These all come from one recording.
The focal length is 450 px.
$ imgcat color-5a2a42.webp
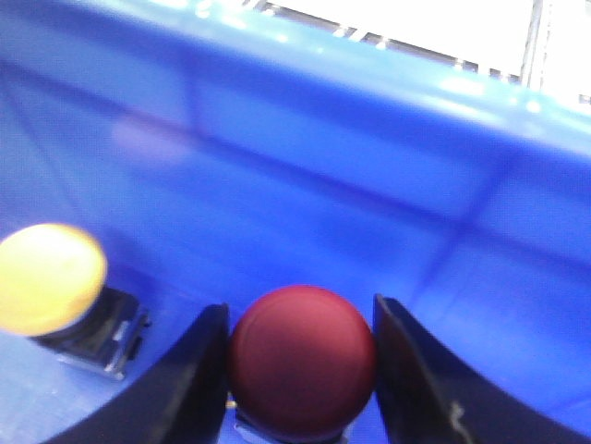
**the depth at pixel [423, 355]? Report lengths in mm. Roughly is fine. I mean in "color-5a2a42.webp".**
The depth is 85mm.

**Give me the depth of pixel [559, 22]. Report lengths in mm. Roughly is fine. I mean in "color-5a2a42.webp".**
Roughly 419mm from the viewpoint.

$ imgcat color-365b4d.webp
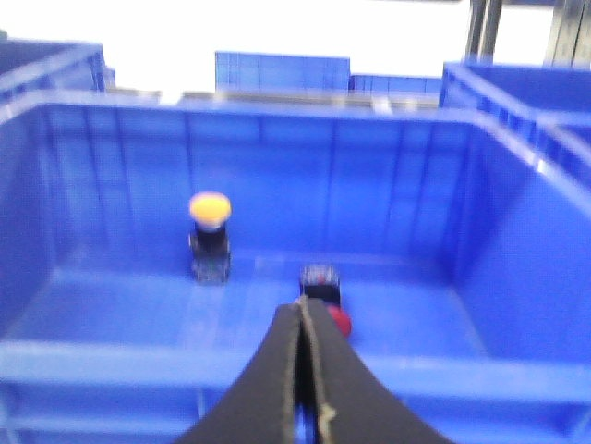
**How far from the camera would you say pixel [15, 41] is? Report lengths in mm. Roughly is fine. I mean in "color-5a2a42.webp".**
119mm.

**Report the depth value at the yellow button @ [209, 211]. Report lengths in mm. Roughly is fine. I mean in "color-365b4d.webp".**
About 417mm from the camera.

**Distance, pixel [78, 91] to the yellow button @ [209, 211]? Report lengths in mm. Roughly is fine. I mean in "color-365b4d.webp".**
About 330mm.

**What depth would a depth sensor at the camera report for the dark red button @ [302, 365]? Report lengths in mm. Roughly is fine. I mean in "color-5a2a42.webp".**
Roughly 95mm.

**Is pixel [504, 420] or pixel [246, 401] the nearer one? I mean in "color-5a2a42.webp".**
pixel [504, 420]

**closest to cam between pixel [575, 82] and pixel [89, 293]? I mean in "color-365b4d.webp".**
Pixel [89, 293] sits closer.

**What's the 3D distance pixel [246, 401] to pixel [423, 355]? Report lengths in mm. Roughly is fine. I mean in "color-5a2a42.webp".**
That's roughly 37mm.

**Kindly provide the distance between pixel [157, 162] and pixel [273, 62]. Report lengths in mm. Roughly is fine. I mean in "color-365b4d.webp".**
~1031mm

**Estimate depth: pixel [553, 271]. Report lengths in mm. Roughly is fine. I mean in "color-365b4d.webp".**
Roughly 296mm from the viewpoint.

